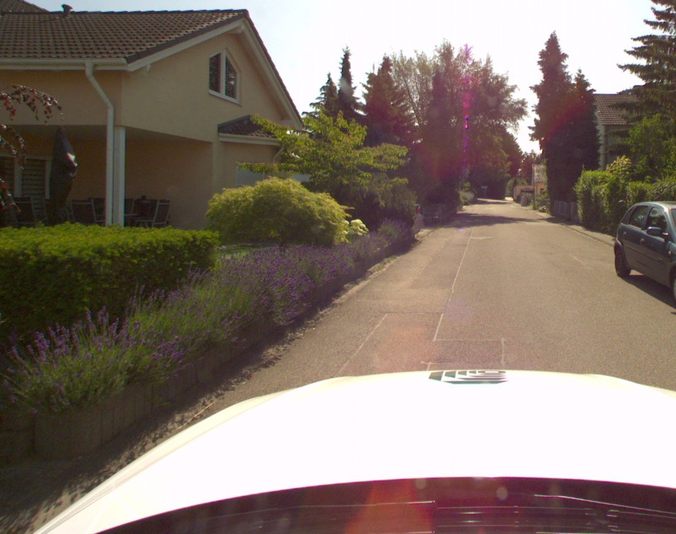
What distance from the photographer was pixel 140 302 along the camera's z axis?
162 inches

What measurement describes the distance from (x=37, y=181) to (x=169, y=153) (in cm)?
380

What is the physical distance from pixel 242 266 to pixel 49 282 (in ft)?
5.00

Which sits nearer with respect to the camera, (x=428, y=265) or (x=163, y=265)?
(x=163, y=265)

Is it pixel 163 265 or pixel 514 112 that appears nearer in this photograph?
pixel 163 265

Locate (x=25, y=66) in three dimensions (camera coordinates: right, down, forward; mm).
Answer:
(-5933, -3982, 10646)

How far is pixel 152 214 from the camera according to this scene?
43.5 feet

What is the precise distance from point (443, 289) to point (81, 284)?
4.80 m

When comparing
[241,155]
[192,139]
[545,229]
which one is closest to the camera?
[192,139]

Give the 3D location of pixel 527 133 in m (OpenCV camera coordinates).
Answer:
(13.27, -9.16, 30.42)

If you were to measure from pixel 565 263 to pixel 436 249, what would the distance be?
3.66m

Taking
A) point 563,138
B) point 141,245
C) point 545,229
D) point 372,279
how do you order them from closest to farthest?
point 141,245, point 372,279, point 545,229, point 563,138

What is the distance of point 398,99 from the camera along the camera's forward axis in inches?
1026

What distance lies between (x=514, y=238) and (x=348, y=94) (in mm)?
15057

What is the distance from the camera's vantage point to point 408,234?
41.4 feet

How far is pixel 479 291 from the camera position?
6915 mm

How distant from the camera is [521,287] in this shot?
6910mm

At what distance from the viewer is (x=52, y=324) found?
363 cm

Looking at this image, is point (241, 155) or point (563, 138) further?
point (563, 138)

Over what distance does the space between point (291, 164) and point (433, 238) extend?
16.0ft

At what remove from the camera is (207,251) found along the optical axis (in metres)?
4.83

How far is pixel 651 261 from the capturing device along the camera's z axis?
20.7ft

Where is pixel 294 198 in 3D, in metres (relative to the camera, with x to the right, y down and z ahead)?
(-0.61, -1.07, 7.70)
